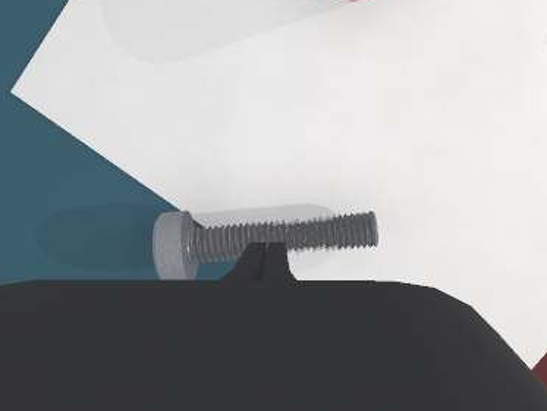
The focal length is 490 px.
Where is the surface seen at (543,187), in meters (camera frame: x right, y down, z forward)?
(0.154, -0.010, 0.268)

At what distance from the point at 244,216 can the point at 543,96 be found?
0.588 ft

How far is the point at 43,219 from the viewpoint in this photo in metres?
0.283

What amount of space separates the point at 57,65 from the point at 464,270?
0.253 metres

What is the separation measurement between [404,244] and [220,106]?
0.425ft

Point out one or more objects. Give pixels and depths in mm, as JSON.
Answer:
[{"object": "bolt", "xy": [232, 241], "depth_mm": 255}]

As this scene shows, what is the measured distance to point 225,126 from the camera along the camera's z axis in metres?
0.268

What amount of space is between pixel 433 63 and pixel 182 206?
159mm

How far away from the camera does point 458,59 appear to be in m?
0.256

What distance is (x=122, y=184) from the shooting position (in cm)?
27.8

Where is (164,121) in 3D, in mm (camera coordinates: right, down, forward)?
(-59, -46, 269)

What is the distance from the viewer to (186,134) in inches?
10.61

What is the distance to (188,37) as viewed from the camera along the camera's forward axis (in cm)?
25.9

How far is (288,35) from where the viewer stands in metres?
0.257

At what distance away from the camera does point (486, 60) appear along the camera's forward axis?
255mm
